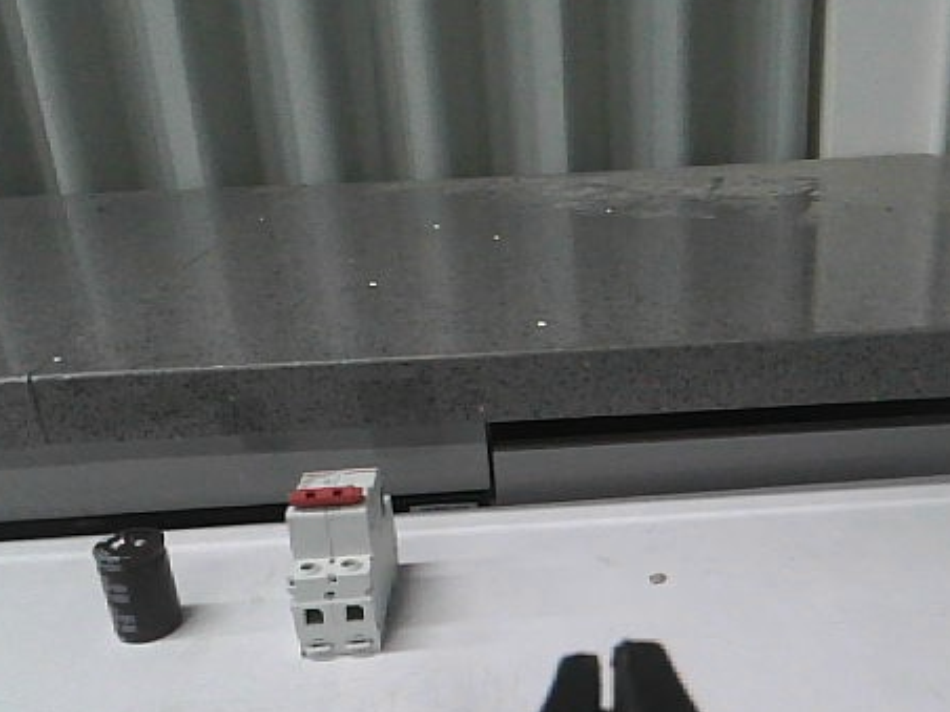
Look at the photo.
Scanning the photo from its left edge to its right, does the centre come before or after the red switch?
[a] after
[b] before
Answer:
[a] after
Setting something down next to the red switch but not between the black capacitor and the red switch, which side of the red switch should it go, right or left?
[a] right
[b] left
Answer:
[a] right
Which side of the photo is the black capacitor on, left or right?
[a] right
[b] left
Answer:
[b] left
